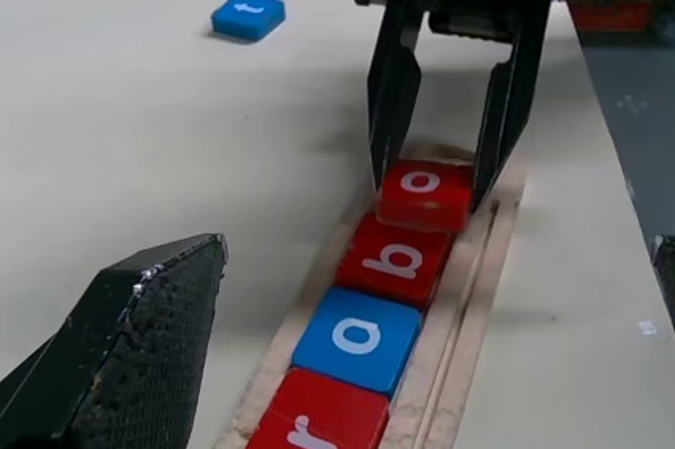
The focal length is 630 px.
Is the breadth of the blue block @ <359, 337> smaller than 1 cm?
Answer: No
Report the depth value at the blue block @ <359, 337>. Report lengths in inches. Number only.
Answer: 7.4
